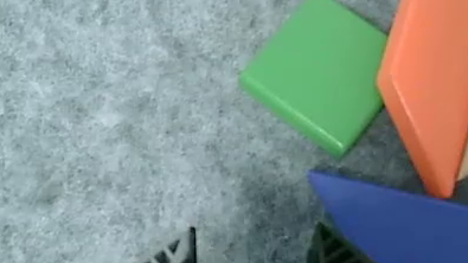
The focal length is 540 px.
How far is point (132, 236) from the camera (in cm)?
15.0
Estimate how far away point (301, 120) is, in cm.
13.1
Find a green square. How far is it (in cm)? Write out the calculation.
Position in the image: (320, 72)
Endpoints: (286, 122), (367, 18)
Span in the image = √((367 − 286)² + (122 − 18)²) = 132 px
Real span ≈ 3.2 cm
Depth = focal length × real span / span in the image = 540 × 3.2 / 132 = 13.1 cm
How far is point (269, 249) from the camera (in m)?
0.14
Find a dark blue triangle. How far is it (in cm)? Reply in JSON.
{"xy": [435, 237], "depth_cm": 12.2}
